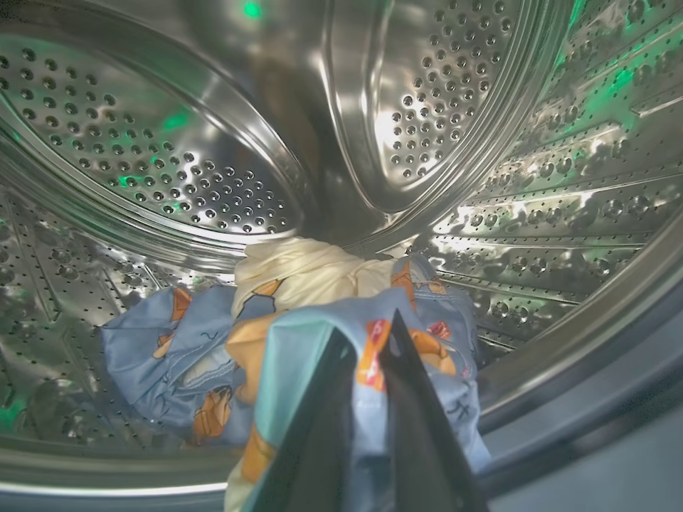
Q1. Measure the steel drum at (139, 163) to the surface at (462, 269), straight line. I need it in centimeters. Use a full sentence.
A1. A string stretched from the steel drum at (139, 163) to the surface at (462, 269) would measure 32.9 centimeters.

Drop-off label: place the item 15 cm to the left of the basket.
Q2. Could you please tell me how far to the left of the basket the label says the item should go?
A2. The label says it should go 15 cm to the left of the basket.

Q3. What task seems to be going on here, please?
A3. A gripper seems to be loading laundry into a washing machine or taking it out.

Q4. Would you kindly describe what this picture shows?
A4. A dark two-fingered gripper is at a bundle of blue patterned and cream fabric inside a shiny, perforated metal drum.

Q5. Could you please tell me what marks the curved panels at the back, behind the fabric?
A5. The curved panels are dotted with many small round holes or dimples.

